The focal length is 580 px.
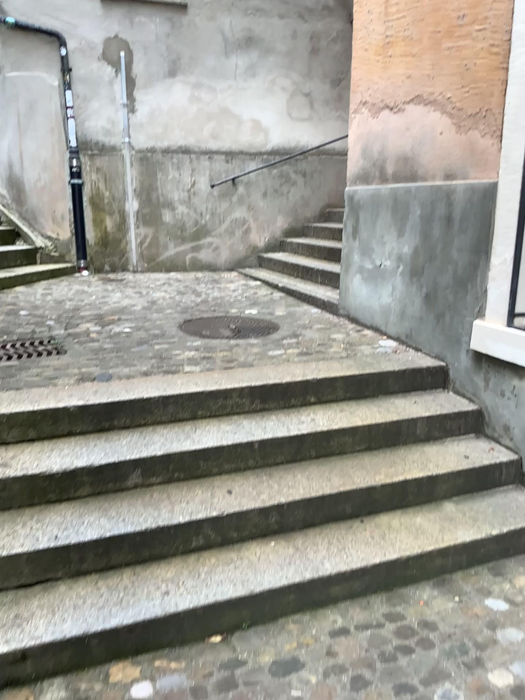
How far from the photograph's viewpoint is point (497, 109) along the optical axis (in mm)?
2805

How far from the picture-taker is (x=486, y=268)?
2947 millimetres

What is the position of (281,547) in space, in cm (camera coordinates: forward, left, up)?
(242, -8, -85)

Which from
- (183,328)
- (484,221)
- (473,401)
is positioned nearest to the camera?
(484,221)

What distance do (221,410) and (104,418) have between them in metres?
0.57

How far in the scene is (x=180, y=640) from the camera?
205 cm

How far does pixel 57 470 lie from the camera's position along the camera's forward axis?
7.91 feet

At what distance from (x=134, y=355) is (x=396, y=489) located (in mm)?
1726

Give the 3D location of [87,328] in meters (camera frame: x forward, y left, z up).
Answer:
(4.20, 1.25, 0.10)

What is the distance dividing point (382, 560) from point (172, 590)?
33.1 inches

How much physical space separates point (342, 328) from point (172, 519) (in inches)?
92.0

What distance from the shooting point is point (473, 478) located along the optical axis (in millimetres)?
2865

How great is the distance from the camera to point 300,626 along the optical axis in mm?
2166

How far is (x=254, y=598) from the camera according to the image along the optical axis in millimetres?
2135

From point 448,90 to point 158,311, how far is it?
267 cm

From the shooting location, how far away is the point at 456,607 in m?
2.30

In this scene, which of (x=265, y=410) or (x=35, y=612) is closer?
(x=35, y=612)

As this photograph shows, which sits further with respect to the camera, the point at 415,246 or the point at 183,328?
the point at 183,328

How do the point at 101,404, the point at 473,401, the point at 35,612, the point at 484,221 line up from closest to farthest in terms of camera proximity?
1. the point at 35,612
2. the point at 101,404
3. the point at 484,221
4. the point at 473,401

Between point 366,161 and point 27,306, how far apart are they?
3.02 meters

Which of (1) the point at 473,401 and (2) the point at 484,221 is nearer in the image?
(2) the point at 484,221

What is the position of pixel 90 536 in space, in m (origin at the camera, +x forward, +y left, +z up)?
(2.19, 0.64, -0.73)

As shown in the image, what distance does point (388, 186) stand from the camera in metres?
3.75
